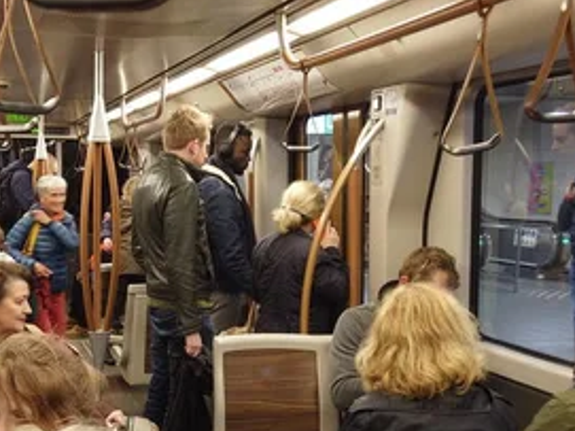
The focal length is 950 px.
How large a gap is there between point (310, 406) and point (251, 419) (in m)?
0.26

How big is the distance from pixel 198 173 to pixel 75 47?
1337 mm

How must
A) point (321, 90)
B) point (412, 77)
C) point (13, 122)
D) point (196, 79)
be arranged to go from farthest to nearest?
1. point (13, 122)
2. point (196, 79)
3. point (321, 90)
4. point (412, 77)

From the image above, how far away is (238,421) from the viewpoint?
3.71 metres

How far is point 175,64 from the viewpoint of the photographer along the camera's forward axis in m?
5.92

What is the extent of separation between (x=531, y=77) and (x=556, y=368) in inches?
52.9

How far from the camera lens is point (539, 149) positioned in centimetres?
485

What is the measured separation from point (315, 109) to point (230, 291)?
2.08 meters

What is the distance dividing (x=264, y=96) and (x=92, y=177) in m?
2.06

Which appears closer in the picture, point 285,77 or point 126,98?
point 285,77

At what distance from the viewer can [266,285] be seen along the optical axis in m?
4.74

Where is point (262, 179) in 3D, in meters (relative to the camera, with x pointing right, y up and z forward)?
(-0.20, 0.27, 7.24)

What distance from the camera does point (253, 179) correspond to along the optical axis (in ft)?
24.2

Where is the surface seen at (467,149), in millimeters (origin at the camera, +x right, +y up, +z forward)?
(549, 197, 3069)

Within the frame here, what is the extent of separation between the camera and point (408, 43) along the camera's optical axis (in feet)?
14.2

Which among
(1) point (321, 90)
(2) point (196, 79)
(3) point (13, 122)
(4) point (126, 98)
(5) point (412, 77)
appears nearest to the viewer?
(5) point (412, 77)

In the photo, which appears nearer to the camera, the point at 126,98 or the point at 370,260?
the point at 370,260

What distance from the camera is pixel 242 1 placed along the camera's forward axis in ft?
12.7

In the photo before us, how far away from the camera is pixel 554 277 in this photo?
5011mm

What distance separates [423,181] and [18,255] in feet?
8.78

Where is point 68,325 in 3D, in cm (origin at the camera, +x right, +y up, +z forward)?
(-189, -95, 803)

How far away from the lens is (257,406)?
12.3 ft

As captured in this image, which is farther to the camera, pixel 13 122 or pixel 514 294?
pixel 13 122
